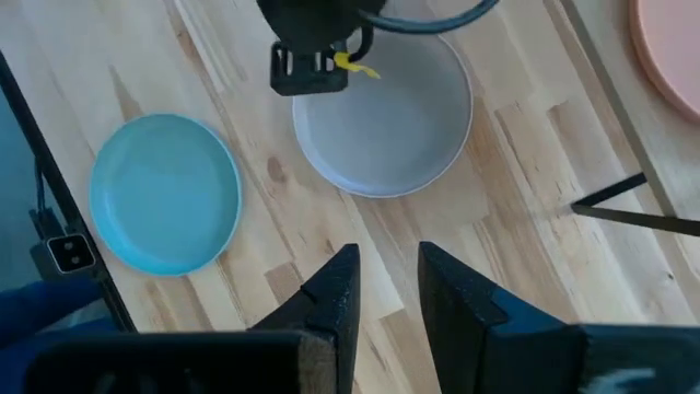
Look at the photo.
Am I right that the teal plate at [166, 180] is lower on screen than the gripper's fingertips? No.
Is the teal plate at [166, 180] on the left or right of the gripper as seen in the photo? Going by the photo, left.
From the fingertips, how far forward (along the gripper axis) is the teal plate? That'd be 30.3 cm.
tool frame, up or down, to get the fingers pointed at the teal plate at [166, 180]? You'd move down.
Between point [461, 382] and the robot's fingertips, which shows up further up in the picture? The robot's fingertips are further up in the picture.
